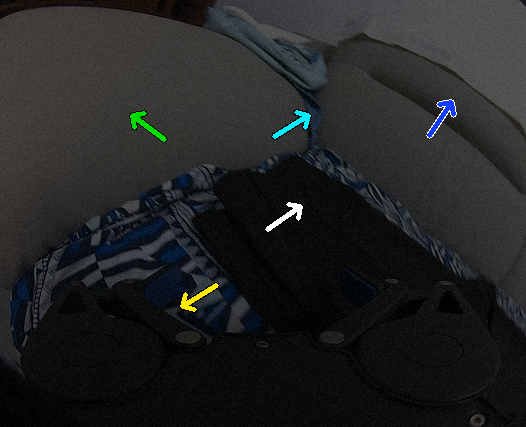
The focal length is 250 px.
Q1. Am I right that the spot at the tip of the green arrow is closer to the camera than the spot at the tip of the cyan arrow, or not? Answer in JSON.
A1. {"value": true}

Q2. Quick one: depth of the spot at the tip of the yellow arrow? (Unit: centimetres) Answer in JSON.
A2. {"value_cm": 13.0}

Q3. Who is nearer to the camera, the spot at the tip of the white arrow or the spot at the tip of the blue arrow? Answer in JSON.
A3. {"value": "spot at the tip of the white arrow"}

